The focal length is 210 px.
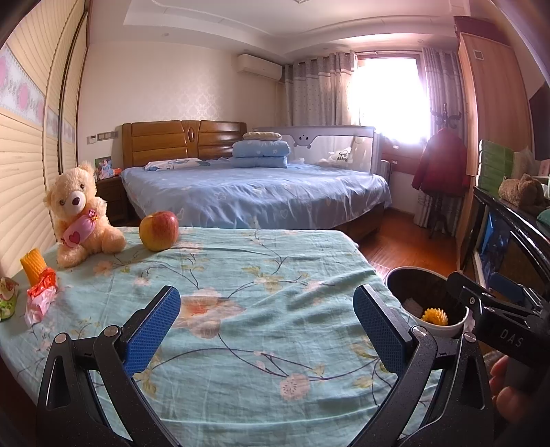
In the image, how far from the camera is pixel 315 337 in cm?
22.5

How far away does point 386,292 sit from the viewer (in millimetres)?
292

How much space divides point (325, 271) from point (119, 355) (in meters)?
0.35

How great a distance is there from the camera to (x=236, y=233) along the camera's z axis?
517mm

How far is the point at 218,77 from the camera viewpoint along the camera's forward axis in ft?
8.07

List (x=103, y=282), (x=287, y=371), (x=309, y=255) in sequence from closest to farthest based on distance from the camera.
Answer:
(x=287, y=371)
(x=103, y=282)
(x=309, y=255)

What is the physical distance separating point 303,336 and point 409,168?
267.6 centimetres

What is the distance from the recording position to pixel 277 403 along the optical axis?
0.14 meters

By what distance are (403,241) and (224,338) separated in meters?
1.90

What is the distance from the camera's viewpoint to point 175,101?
2207mm

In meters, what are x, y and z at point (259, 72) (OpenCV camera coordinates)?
(-0.086, -2.407, 2.689)

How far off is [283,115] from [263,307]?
3579mm

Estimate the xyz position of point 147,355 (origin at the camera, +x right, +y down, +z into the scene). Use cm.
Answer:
(-5.0, 5.5, 6.9)

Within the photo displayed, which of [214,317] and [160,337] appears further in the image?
[214,317]

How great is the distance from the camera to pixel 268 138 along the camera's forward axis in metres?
1.87

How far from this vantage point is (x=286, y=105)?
10.197 feet

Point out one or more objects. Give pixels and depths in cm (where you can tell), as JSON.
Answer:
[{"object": "floral tablecloth", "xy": [261, 296], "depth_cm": 30.1}, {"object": "green-and-white packet", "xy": [7, 299]}, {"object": "crumpled red-and-white wrapper", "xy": [40, 299]}, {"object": "teddy bear", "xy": [81, 215]}, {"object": "blue bed", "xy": [254, 193], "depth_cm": 75.1}, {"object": "apple", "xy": [159, 230], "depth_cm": 39.7}]

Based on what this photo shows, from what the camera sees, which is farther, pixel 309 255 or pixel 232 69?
pixel 232 69
